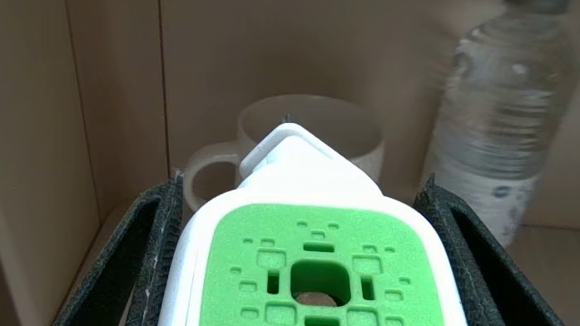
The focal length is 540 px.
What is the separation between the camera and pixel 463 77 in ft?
1.024

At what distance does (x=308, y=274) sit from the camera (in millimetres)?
83

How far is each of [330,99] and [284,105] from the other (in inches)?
1.17

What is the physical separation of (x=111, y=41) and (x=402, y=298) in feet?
0.935

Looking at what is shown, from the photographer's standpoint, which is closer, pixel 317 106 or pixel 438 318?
pixel 438 318

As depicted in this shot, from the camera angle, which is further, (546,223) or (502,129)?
(546,223)

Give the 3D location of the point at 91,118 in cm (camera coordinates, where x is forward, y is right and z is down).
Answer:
(33.3, -12.4, -2.8)

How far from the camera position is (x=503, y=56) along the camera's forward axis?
304mm

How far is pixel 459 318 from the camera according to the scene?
77 mm

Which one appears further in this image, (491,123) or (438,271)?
(491,123)

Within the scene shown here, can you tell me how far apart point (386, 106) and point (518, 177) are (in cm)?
9.3

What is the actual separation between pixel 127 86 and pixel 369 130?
150 mm

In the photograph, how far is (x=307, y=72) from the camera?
0.353m

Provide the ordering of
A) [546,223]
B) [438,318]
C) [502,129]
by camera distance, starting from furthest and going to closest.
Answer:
[546,223], [502,129], [438,318]

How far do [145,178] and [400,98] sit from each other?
7.12 inches

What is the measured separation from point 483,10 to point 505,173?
0.100 m

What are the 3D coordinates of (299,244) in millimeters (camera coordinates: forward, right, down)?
(85, 2, 13)

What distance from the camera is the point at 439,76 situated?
0.354 m

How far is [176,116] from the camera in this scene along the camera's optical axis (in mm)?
356

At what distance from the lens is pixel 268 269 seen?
8.1 centimetres

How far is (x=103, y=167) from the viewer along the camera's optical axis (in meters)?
0.355

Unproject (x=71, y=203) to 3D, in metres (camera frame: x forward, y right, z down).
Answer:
(0.311, -0.129, 0.024)

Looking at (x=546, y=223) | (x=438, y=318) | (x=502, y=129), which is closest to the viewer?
(x=438, y=318)
